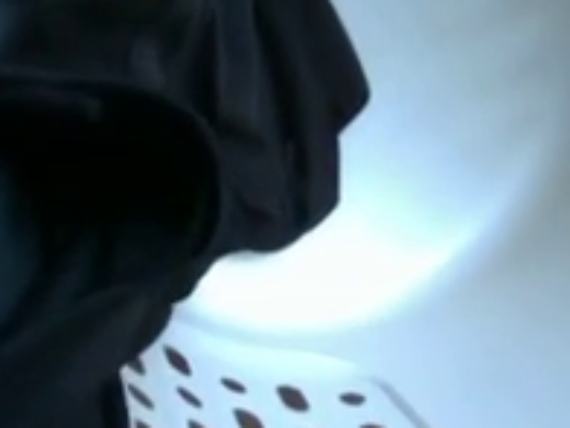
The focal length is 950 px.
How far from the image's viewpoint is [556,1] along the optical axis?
1.538ft

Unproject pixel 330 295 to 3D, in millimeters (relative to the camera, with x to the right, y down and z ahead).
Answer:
(24, 43, 491)

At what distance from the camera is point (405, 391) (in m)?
0.455

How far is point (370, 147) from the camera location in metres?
0.490

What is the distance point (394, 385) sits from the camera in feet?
1.510

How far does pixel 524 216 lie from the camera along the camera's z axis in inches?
19.25

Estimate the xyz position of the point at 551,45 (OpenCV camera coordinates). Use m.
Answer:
(0.130, -0.081, 0.477)

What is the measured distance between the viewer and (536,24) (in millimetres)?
476

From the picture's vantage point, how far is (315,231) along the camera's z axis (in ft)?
1.599

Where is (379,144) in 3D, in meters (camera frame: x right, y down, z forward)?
(0.049, -0.034, 0.490)

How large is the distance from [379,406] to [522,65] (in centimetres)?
18.3

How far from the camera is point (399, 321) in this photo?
19.23 inches

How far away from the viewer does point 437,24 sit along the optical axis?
1.575ft

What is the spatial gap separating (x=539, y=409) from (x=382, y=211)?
0.136 meters
